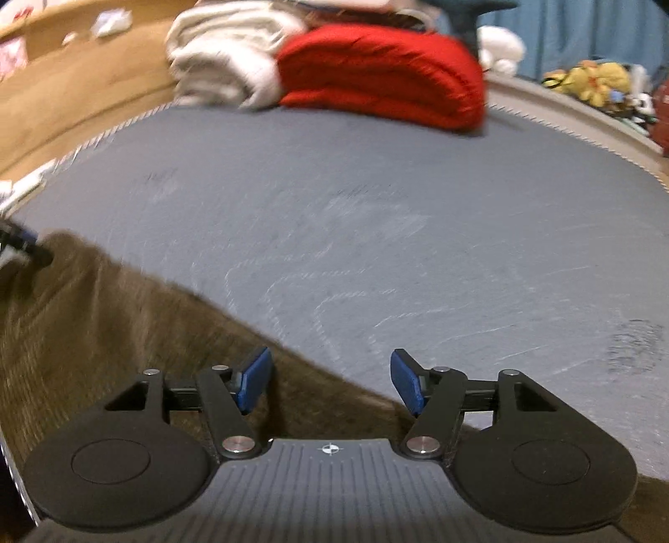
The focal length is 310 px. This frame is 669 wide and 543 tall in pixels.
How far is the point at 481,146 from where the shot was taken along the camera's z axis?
65.1 centimetres

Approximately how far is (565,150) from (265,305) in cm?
97.0

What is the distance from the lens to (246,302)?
312 mm

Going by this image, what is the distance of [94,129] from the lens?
80.8cm

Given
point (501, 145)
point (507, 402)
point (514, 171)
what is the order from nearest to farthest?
point (507, 402) < point (514, 171) < point (501, 145)

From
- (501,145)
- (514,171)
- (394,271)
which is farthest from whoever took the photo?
(501,145)

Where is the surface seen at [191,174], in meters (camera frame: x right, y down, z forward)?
(-0.289, -0.222, 0.570)

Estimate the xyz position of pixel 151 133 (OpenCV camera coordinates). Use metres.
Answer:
(-0.627, -0.518, 0.867)

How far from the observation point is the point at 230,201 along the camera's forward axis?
46.9cm

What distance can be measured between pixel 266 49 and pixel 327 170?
22.83 inches

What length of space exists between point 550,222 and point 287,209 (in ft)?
1.366

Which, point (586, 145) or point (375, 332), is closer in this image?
point (375, 332)

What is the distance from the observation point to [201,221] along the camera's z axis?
16.95 inches

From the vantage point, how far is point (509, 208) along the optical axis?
0.436 meters

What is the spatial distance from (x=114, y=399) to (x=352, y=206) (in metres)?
0.412

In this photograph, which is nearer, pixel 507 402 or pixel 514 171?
pixel 507 402

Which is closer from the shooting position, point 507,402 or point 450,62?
point 507,402

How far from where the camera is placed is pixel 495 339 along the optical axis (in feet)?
0.873

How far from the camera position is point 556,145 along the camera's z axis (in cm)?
72.8

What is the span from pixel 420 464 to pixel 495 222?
0.439 metres

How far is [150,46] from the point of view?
2.669 ft

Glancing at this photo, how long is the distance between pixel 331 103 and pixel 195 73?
550 millimetres

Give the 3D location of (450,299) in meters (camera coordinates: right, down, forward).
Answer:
(0.121, 0.018, 0.306)
